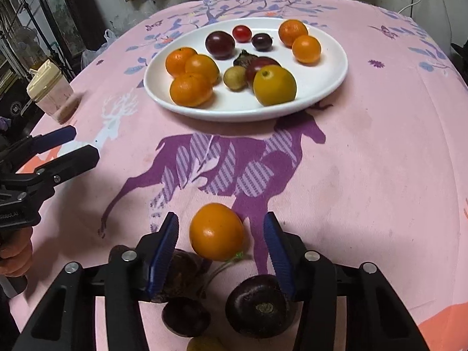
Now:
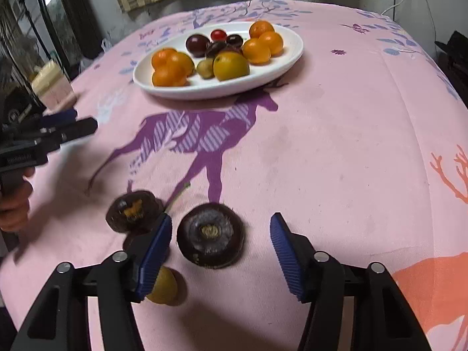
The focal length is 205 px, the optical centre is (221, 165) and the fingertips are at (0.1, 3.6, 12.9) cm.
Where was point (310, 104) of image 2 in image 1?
[359, 136]
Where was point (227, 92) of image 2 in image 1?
[267, 116]
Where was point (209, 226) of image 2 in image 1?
[264, 304]
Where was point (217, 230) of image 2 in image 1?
[272, 306]
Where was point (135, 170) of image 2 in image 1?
[158, 212]
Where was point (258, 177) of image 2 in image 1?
[310, 236]
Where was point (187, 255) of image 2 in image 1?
[238, 329]
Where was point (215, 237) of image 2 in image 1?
[269, 313]
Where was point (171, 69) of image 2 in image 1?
[194, 80]
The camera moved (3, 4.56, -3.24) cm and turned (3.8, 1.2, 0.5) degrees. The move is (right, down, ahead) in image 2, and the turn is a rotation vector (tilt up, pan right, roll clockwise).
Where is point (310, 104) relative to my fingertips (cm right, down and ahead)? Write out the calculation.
Match in image 1: (359, 136)
Lens distortion: large, but it mostly cancels out here
With the camera's turn undone = (359, 136) rotated by (-3.8, -1.2, -0.5) degrees = (352, 149)
Shift in y = 149 - 104 = 45 px
Pixels from centre = 149 - 165 = -16 px
Depth = (focal length × move down - pixels from centre × move ahead) / shift = (205 × 4.56 - (-16) × (-3.24)) / 45 = (934.8 - 51.84) / 45 = 882.96 / 45 = 19.6 cm
Right of the camera ≈ 9.4 cm
Down from the camera ≈ -6.5 cm
Offset = (right, down, depth) - fingertips = (9.4, -6.5, 19.6) - (0.1, 3.6, 12.9) = (9.3, -10.1, 6.7) cm
Would the fingertips close on that exact spot? no
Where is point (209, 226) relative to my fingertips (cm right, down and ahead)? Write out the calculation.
Match in image 1: (264, 304)
Lens distortion: too large to triangulate
Depth ≈ 12.0 cm
Right of the camera = (x - centre x) × depth / focal length = (209 - 221) × 12.0 / 205 = -0.7 cm
Down from the camera = (y - centre y) × depth / focal length = (226 - 165) × 12.0 / 205 = 3.6 cm
Offset = (right, down, depth) - fingertips = (-0.7, 3.6, 12.0) - (0.1, 3.6, 12.9) = (-0.8, 0.0, -0.9) cm
Would the fingertips close on that exact spot? yes
